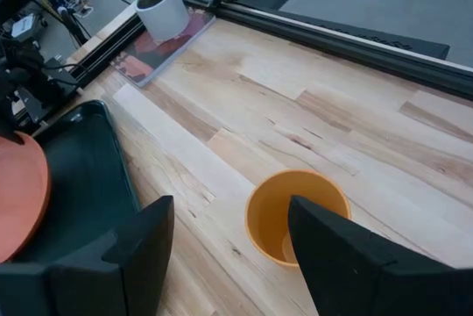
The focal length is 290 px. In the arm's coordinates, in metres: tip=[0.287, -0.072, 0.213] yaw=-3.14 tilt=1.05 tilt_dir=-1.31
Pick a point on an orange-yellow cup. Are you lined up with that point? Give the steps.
Orange-yellow cup: pixel (292, 183)
Going straight down, the gripper lands at: (311, 306)
Gap right in the picture ≈ 0.013 m, ignoring height (the point only appears left of the landing spot because of the viewpoint)
Gap up in the picture ≈ 0.082 m
Picture right, in the arm's axes = (cos(yaw), sin(yaw)) = (cos(-3.14), sin(-3.14)) = (-1.000, -0.002)
Picture up, in the arm's axes = (-sin(yaw), cos(yaw)) = (0.002, -1.000)
Move = gap right × picture right + gap up × picture up = 0.013 × (-1.000, -0.002) + 0.082 × (0.002, -1.000) = (-0.013, -0.082) m
Goal = tip + move = (0.287, -0.072) + (-0.013, -0.082) = (0.274, -0.154) m
Length of the move = √((-0.013)² + (-0.082)²) = 0.083 m
Lined up (within 0.02 m)? 0.083 ≥ 0.02, so no
